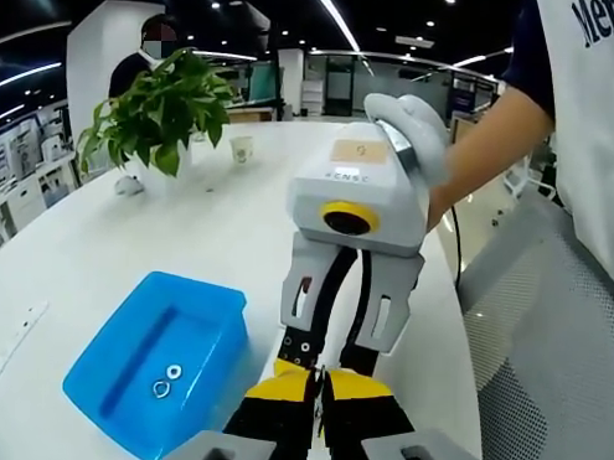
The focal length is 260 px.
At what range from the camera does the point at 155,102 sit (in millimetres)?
403

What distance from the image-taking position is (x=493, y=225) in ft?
6.779

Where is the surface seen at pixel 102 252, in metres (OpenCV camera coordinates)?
(-0.375, 0.030, 0.372)

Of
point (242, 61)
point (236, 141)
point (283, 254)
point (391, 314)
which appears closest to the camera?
point (391, 314)

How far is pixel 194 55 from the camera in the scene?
1.516 feet

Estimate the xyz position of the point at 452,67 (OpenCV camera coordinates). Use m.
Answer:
(3.331, -3.958, 4.642)

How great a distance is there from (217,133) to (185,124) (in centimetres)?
9.9

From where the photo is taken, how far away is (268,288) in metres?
0.307

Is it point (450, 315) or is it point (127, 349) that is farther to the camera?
point (450, 315)

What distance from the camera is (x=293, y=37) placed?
4929 millimetres

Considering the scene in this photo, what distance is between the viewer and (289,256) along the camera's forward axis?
362 millimetres

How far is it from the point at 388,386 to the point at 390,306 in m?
0.105

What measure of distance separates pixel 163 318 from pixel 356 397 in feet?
0.829

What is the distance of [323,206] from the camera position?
119 millimetres

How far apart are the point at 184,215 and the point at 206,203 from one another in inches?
2.27

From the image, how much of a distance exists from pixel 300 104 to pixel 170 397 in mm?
6850

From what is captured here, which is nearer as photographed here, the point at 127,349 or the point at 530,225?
the point at 127,349

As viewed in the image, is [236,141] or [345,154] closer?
[345,154]

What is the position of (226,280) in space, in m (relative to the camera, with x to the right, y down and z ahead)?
(-0.103, 0.063, 0.317)

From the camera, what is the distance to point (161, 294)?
0.252 metres

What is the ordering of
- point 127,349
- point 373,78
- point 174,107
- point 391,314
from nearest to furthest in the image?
point 391,314
point 127,349
point 174,107
point 373,78

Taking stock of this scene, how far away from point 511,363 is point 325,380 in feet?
0.727

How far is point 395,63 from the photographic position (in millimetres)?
5124
